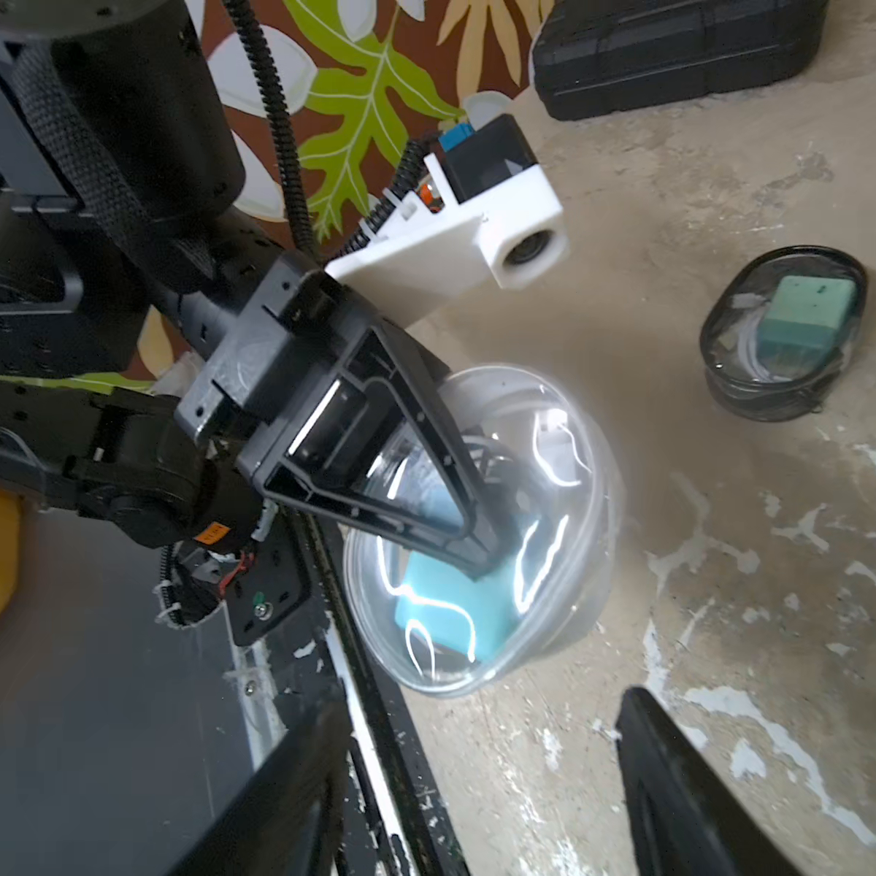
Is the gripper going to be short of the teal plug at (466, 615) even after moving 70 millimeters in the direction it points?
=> No
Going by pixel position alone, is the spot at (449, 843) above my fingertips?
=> No
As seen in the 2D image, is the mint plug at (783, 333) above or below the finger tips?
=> Above
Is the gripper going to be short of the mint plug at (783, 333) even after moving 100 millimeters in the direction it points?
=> Yes
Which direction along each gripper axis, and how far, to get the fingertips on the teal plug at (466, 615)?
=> 0.005 meters to the left, 0.029 meters down and 0.053 meters forward
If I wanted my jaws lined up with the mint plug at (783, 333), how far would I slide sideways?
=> 0.184 meters to the right
